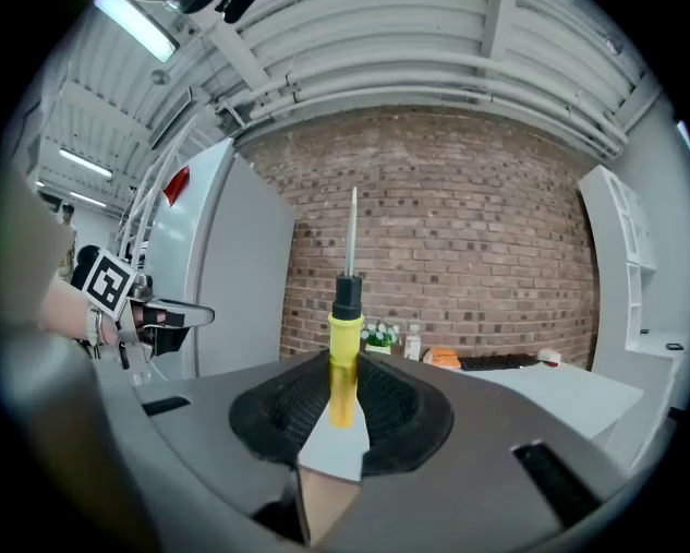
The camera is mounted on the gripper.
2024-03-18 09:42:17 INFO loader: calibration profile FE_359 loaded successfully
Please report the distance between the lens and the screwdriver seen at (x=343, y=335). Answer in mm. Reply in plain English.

Approximately 103 millimetres.

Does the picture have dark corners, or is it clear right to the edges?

The corners are dark, as the wide-angle lens leaves a rounded black border.

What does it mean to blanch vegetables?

Boil briefly, then chill in ice water

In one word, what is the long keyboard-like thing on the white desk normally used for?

Typing

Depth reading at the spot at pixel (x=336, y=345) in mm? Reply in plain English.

It's about 105 millimetres away.

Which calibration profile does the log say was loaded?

FE_359

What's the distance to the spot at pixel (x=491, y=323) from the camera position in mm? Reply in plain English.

Roughly 658 millimetres from the viewpoint.

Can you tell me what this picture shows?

A fisheye view from a gripper holding a yellow and black screwdriver upright, in a room with a brick wall, a white desk and white shelves.

